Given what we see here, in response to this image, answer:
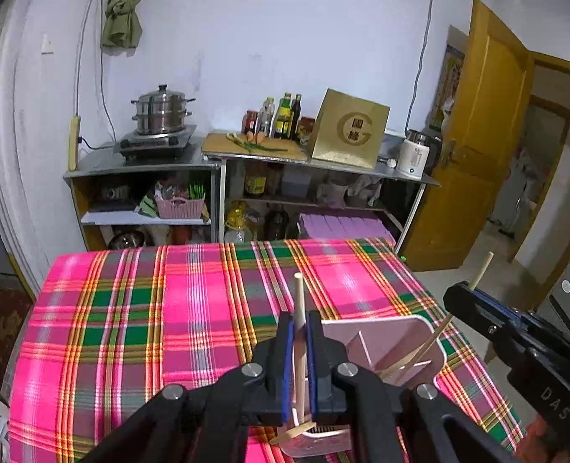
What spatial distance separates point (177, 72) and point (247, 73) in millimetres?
384

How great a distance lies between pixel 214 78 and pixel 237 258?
3.766 feet

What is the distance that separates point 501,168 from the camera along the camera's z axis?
1.345 m

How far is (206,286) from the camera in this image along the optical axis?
411 millimetres

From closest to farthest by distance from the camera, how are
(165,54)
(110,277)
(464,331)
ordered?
(110,277)
(165,54)
(464,331)

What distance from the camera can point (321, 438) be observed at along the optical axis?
16.0 cm

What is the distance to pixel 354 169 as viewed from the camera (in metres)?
1.083

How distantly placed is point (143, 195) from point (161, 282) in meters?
0.891

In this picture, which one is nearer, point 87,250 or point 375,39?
point 87,250

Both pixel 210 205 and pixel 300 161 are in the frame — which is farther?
pixel 210 205

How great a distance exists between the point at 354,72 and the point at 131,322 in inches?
60.90

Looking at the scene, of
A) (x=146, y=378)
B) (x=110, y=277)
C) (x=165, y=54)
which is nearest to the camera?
(x=146, y=378)

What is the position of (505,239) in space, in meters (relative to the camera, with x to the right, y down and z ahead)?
(3.215, 0.042, 2.736)

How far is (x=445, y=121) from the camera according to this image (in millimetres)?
1231

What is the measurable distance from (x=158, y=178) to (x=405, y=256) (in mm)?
1510

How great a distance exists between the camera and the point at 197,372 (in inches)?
11.05

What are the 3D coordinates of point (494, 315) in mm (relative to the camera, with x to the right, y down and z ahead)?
(118, 45, 103)

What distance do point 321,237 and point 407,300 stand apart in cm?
87.1

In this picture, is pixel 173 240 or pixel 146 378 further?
pixel 173 240

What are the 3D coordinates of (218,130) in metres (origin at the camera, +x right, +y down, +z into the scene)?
(-0.376, -0.569, 1.332)

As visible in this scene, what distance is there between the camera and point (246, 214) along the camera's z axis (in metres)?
1.518

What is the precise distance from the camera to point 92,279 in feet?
1.209

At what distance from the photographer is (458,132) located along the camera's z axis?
1133 millimetres
